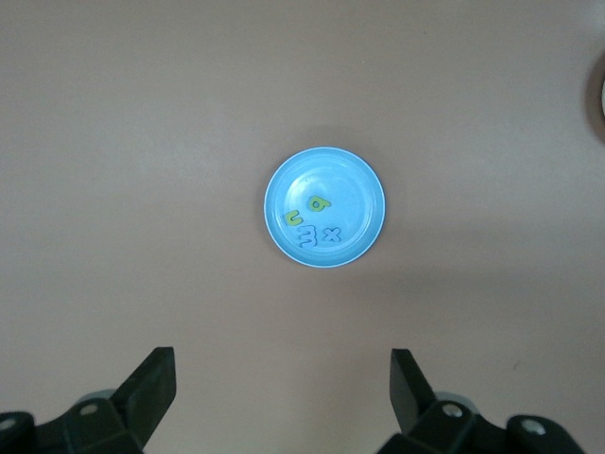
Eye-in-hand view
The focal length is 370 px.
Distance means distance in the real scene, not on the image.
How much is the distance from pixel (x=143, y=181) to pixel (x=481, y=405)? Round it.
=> 29 inches.
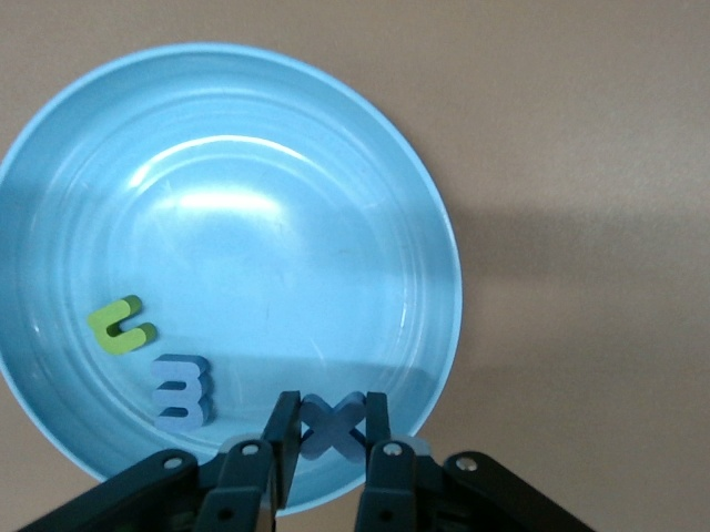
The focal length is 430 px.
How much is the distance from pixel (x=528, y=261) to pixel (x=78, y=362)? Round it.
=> 8 inches.
